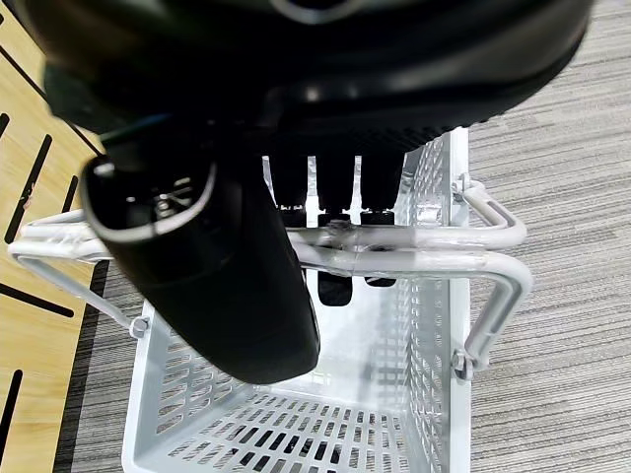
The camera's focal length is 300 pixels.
Q: distance from camera to point (x=593, y=236)? [centimetres] Format: JSON
A: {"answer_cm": 62.9}
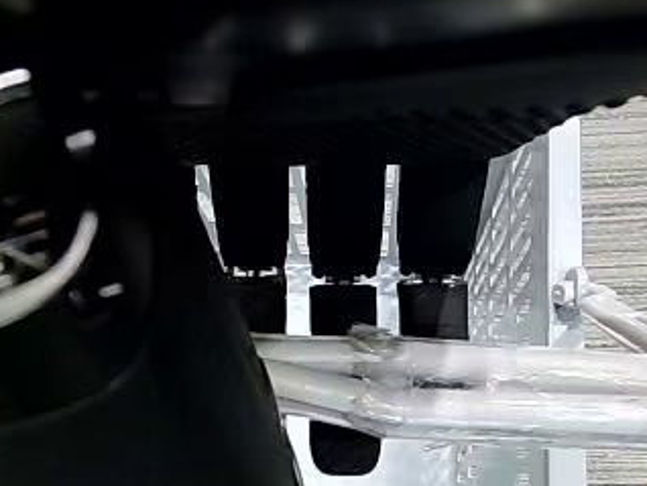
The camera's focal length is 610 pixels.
Q: distance from camera to point (x=332, y=342)? [centimetres] Format: JSON
A: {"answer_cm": 9.6}
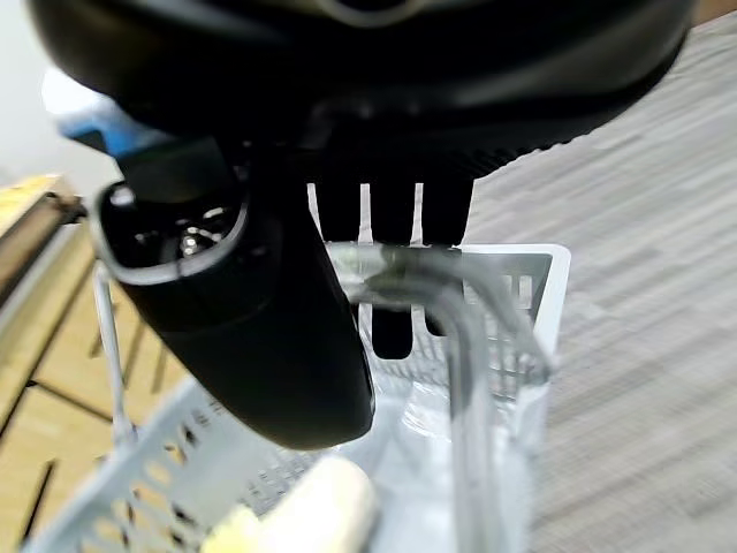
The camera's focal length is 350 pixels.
Q: distance from camera to point (x=135, y=279)? [centimetres] Format: JSON
A: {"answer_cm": 5.7}
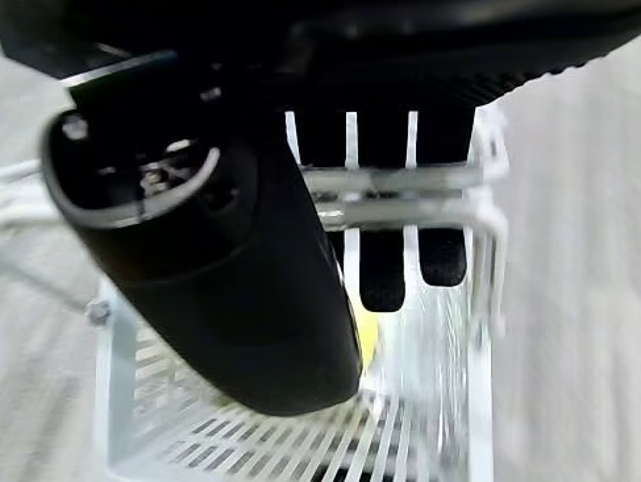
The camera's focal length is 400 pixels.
Q: distance from camera to point (x=220, y=275)? [centimetres] Format: JSON
A: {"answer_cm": 6.4}
